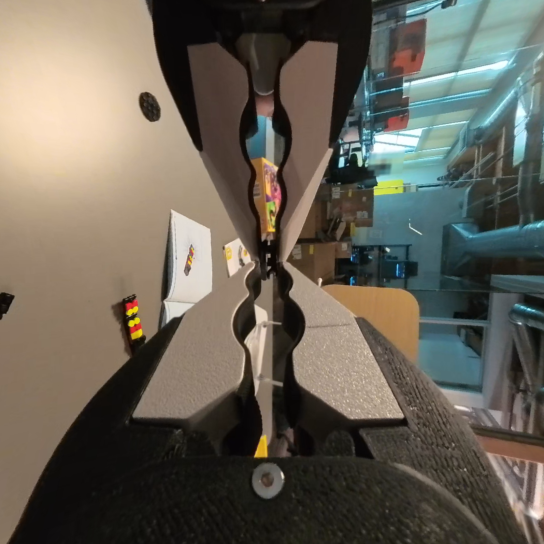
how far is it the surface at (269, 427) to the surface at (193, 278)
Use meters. 0.603m
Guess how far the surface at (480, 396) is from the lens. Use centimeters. 356.2cm
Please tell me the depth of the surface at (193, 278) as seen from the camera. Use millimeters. 433mm
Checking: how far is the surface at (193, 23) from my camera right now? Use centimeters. 12.2cm
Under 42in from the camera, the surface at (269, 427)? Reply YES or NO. YES
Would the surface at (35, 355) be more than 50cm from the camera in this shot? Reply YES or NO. NO
